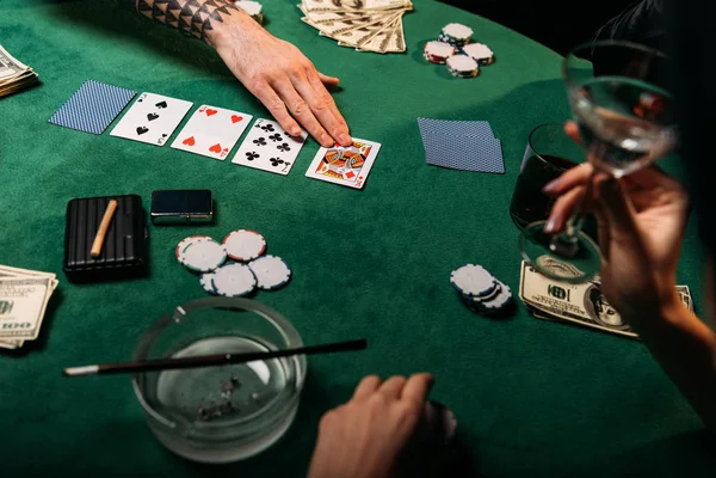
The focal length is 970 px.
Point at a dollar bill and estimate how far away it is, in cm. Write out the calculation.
Position in the image: (576, 302)
Edge pixels: (519, 292), (692, 311)
Apparent size = √((692 − 519)² + (311 − 292)²) = 174 px
Physical size ≈ 14.7 cm
Distance = focal length × physical size ÷ apparent size = 970 × 14.7 ÷ 174 = 81.9 cm
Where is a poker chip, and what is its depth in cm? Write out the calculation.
Position in the image: (201, 253)
Edge pixels: (176, 250), (226, 257)
Apparent size = √((226 − 176)² + (257 − 250)²) = 50 px
Physical size ≈ 4.3 cm
Distance = focal length × physical size ÷ apparent size = 970 × 4.3 ÷ 50 = 83.4 cm
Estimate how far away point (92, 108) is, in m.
0.964
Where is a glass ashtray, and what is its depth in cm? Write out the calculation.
Position in the image: (222, 390)
Edge pixels: (168, 448), (273, 310)
Apparent size = √((273 − 168)² + (448 − 310)²) = 173 px
Physical size ≈ 12.9 cm
Distance = focal length × physical size ÷ apparent size = 970 × 12.9 ÷ 173 = 72.3 cm
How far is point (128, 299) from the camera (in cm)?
79.3
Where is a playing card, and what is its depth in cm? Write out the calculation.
Position in the image: (92, 106)
Edge pixels: (50, 122), (133, 91)
Apparent size = √((133 − 50)² + (122 − 91)²) = 89 px
Physical size ≈ 8.7 cm
Distance = focal length × physical size ÷ apparent size = 970 × 8.7 ÷ 89 = 94.8 cm
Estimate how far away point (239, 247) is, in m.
0.835
